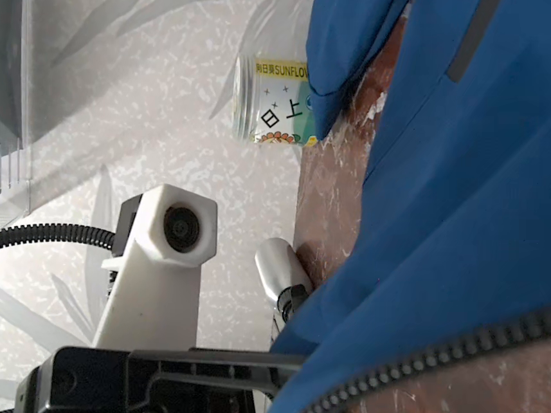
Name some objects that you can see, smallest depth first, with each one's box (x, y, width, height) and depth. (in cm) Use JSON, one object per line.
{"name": "clear jar", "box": [233, 55, 85, 91], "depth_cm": 40.9}
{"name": "white plastic object", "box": [255, 237, 59, 70], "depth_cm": 44.9}

